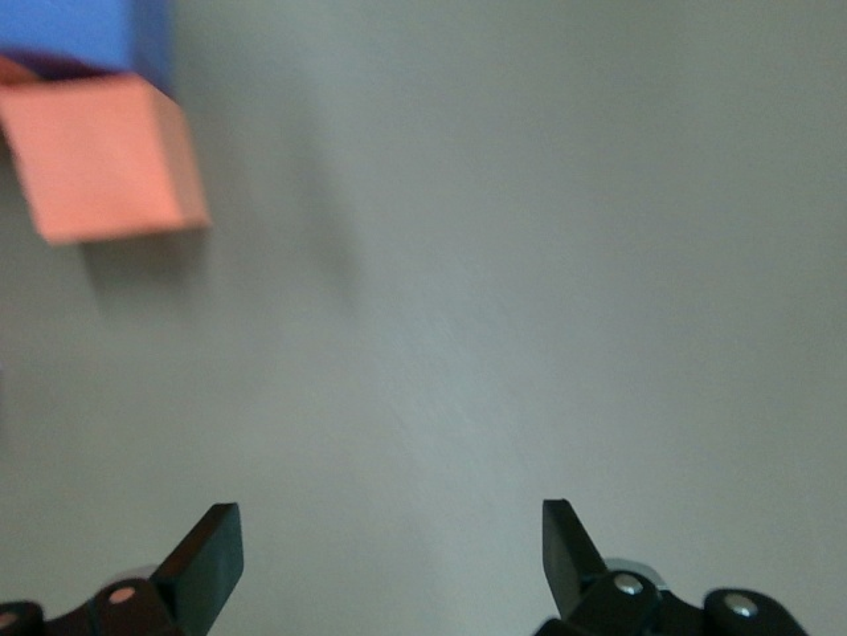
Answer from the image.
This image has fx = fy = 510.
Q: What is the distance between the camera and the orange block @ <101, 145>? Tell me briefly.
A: Roughly 22.0 cm.
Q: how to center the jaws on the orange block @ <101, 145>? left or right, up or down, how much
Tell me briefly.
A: Translate 13.0 cm to the left and 12.8 cm up.
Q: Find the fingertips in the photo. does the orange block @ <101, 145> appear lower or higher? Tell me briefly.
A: In the photo, the orange block @ <101, 145> appears higher than the fingertips.
